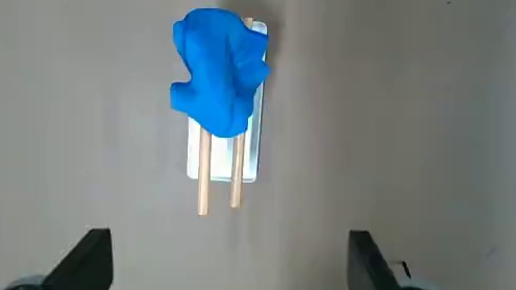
The gap from the gripper tips to the rag at (218, 73) is around 0.280 m.
